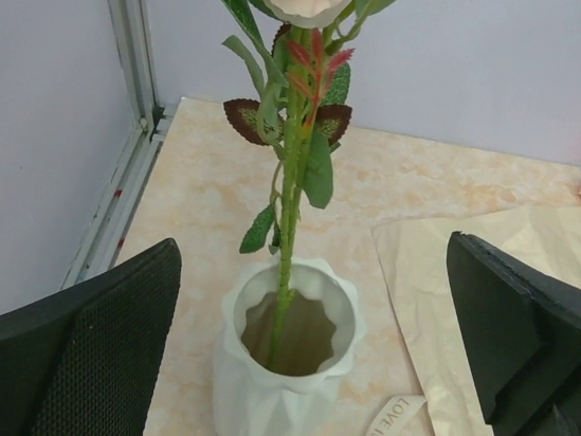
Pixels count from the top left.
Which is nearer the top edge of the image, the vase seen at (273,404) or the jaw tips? the jaw tips
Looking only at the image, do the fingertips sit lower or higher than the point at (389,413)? higher
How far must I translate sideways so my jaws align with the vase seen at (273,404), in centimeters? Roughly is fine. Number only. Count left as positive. +2
